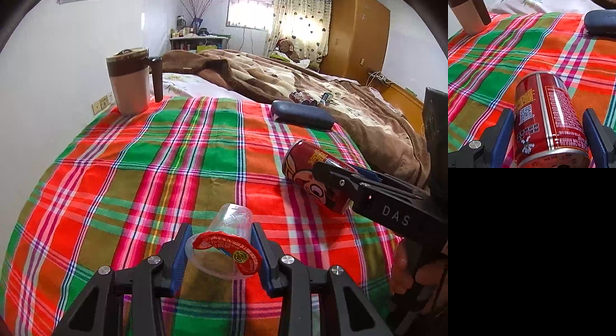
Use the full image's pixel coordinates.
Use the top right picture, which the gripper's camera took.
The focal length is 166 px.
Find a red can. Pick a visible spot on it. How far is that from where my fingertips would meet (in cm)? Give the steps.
Where the fingertips would meet: at (547, 117), depth ≈ 12.9 cm
Red can: at (549, 127), depth ≈ 9.4 cm
Forward = object depth - fingertip depth = 9.4 - 12.9 = -3.5 cm
Right of the fingertips ≈ 0.1 cm
Down from the fingertips ≈ -0.3 cm
Distance = √(forward² + right² + down²) = √((-3.5)² + 0.1² + (-0.3)²) = 3.5 cm
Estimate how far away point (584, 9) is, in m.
0.486
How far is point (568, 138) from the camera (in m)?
0.090
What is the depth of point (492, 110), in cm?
19.0
